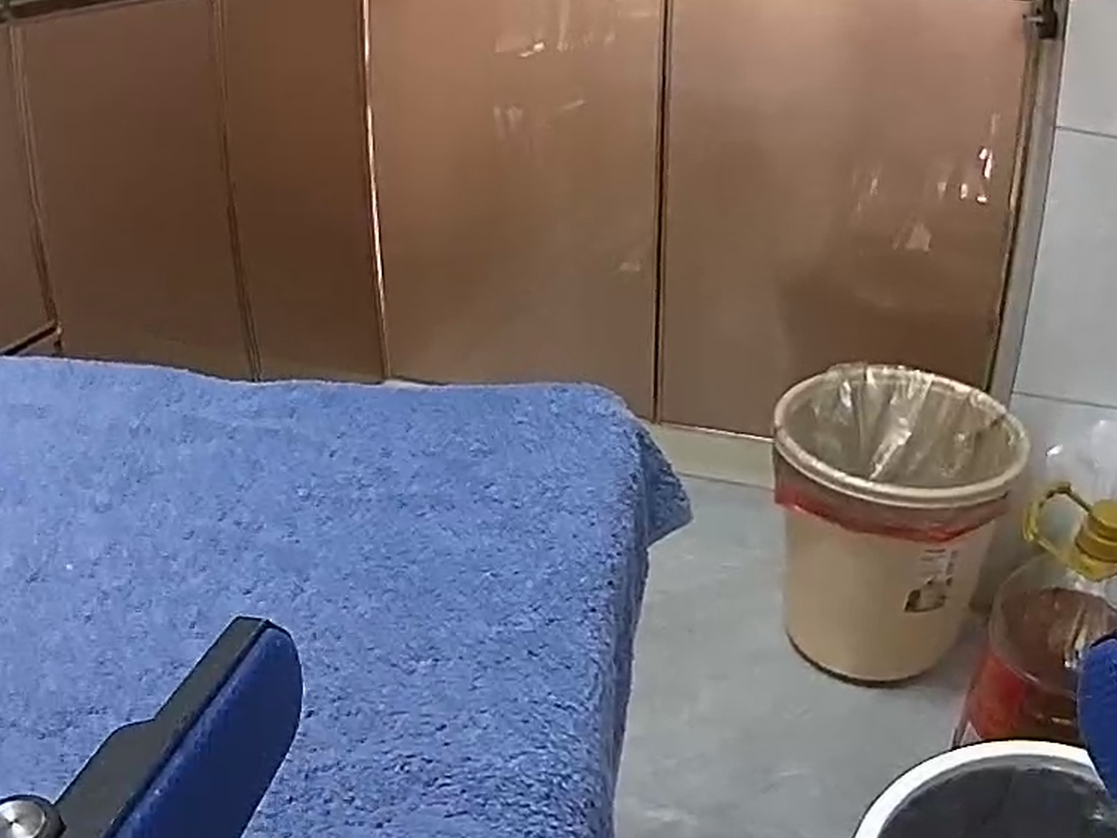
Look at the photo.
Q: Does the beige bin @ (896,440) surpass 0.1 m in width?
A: Yes
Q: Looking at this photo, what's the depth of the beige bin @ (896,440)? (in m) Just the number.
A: 1.053
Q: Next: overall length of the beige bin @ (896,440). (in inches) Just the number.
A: 14.2
